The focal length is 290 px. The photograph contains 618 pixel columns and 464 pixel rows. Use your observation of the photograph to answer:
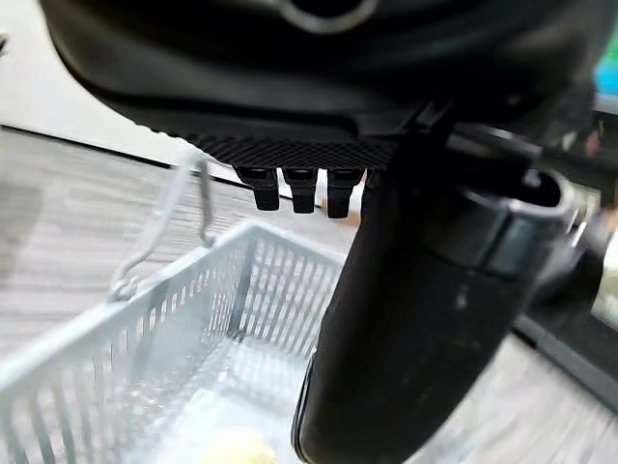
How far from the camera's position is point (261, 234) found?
39.7 cm

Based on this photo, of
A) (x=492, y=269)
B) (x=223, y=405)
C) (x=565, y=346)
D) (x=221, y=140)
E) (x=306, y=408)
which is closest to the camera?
(x=492, y=269)

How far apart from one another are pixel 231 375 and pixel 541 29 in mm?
433

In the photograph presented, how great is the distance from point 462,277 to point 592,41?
37mm

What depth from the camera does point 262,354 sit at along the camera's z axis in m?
0.43

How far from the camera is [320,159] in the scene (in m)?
0.08

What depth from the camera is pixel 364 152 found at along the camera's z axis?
0.07 m

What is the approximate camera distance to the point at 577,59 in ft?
0.13

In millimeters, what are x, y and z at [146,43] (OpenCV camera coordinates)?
(-26, -29, 42)

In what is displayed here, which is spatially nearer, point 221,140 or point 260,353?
point 221,140

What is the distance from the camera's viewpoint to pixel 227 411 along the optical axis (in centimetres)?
35.1

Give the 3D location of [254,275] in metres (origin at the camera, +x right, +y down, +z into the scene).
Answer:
(-0.100, 0.046, 0.417)

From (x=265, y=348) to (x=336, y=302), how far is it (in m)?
0.40

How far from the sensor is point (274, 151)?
78mm

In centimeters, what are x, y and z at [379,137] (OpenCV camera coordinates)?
(1.1, -2.2, 6.0)

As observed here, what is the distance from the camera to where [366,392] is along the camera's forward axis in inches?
2.74

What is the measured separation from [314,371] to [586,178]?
22.5cm

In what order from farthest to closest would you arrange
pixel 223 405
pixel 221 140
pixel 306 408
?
pixel 223 405 → pixel 306 408 → pixel 221 140

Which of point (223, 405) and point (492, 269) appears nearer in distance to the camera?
point (492, 269)

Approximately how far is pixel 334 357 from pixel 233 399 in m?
0.35

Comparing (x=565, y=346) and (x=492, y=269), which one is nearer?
(x=492, y=269)

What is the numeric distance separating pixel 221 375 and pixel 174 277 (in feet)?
0.60

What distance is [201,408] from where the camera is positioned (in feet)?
1.12
